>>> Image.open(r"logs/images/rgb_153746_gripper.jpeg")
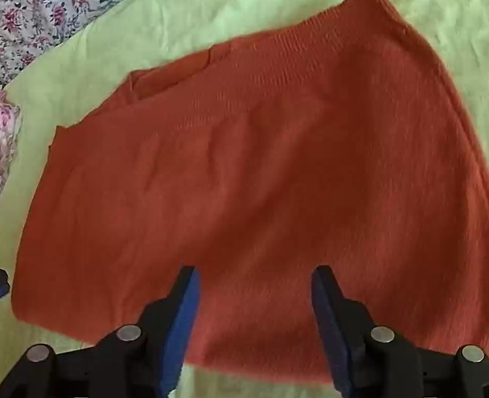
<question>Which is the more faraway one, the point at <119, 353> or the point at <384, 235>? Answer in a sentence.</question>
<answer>Of the two, the point at <119, 353> and the point at <384, 235>, the farther is the point at <384, 235>.</answer>
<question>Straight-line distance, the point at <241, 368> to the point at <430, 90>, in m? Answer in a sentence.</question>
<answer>The distance of the point at <241, 368> from the point at <430, 90> is about 0.200 metres.</answer>
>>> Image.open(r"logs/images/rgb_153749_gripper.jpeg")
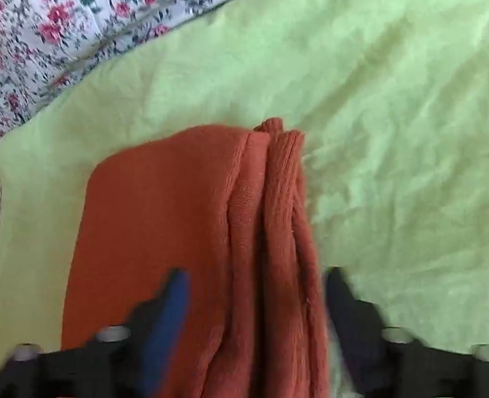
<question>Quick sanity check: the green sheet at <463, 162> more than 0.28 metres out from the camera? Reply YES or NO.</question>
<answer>NO.</answer>
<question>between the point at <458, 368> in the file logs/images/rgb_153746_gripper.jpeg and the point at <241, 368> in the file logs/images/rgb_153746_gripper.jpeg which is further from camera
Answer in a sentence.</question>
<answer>Depth comparison of the point at <458, 368> in the file logs/images/rgb_153746_gripper.jpeg and the point at <241, 368> in the file logs/images/rgb_153746_gripper.jpeg: the farther is the point at <241, 368> in the file logs/images/rgb_153746_gripper.jpeg.</answer>
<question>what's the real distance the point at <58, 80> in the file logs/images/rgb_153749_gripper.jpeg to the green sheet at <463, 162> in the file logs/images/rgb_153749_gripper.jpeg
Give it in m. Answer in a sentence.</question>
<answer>The estimated distance from the green sheet at <463, 162> in the file logs/images/rgb_153749_gripper.jpeg to the point at <58, 80> in the file logs/images/rgb_153749_gripper.jpeg is 0.413 metres.</answer>
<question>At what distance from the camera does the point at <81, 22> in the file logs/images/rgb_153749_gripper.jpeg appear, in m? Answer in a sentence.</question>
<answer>The point at <81, 22> in the file logs/images/rgb_153749_gripper.jpeg sits 0.237 metres from the camera.</answer>
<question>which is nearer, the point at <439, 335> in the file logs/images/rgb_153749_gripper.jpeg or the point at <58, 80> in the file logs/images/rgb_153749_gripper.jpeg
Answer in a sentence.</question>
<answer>Checking the point at <439, 335> in the file logs/images/rgb_153749_gripper.jpeg against the point at <58, 80> in the file logs/images/rgb_153749_gripper.jpeg, the one with less depth is the point at <439, 335> in the file logs/images/rgb_153749_gripper.jpeg.</answer>
